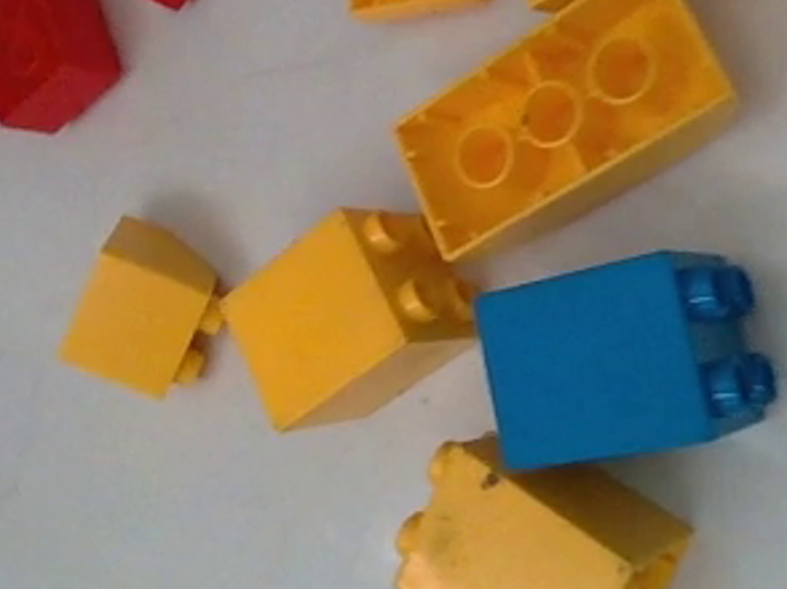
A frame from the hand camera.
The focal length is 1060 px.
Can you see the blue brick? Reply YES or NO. YES.
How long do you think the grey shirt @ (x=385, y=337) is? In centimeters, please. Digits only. Not in this picture.
